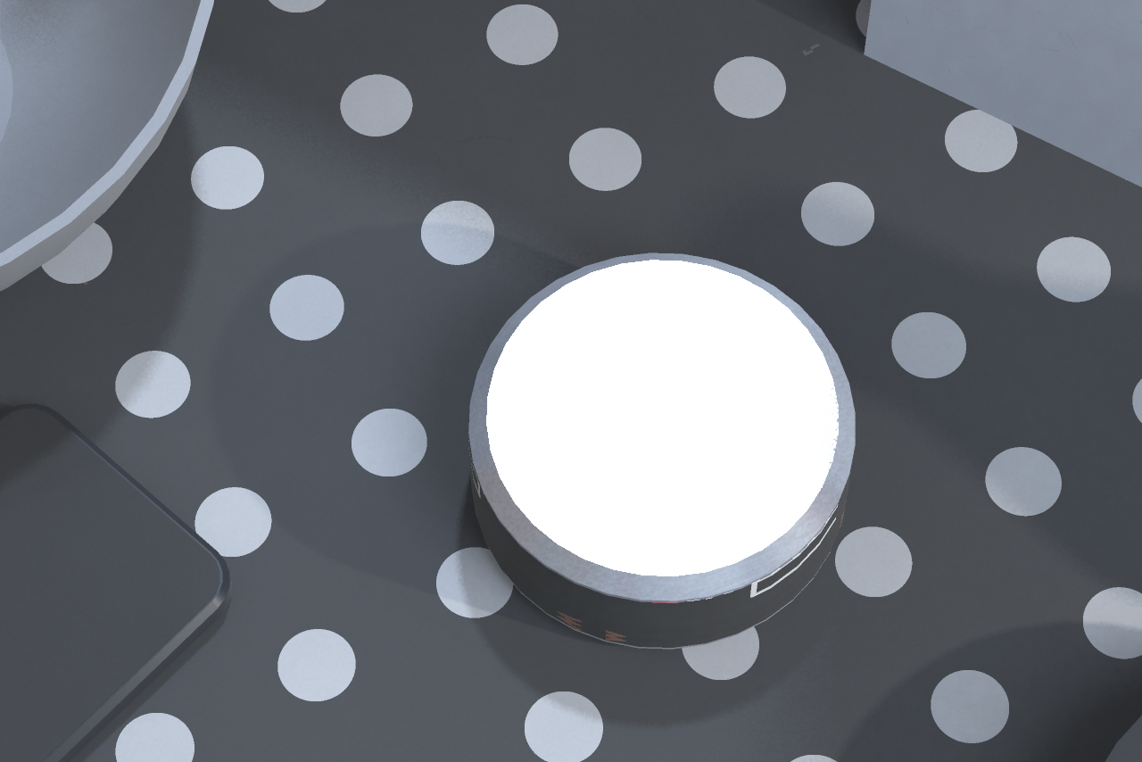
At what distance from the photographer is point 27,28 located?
87.1 cm

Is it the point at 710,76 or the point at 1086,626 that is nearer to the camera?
the point at 1086,626

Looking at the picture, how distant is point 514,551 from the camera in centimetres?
79.0

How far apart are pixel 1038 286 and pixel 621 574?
0.137 meters

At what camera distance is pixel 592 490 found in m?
0.783

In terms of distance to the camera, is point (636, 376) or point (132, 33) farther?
point (132, 33)

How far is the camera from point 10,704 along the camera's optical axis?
2.591 feet

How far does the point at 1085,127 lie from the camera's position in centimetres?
84.9

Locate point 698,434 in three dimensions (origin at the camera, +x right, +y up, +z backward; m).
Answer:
(0.028, -0.012, -0.789)

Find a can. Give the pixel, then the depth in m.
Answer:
(660, 450), 0.788 m

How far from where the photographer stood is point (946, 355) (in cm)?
83.7

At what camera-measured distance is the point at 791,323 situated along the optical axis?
0.802 m

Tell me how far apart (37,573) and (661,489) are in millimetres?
141

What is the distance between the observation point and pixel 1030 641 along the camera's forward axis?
2.643ft

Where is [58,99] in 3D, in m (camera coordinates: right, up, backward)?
(-0.122, 0.067, -0.860)

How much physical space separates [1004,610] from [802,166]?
0.122m
